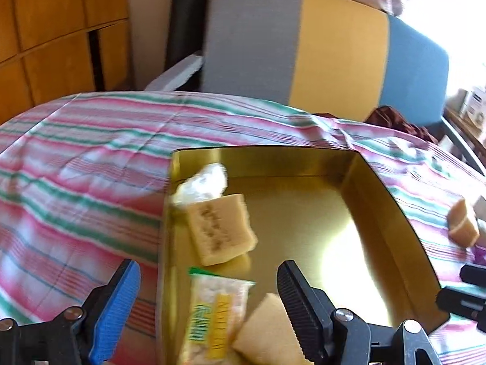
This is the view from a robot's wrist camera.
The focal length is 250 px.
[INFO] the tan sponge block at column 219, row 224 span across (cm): 5.9
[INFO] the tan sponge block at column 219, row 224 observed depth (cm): 25.0
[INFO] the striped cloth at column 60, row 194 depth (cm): 32.6
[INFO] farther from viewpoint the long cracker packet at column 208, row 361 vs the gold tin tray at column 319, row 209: gold tin tray
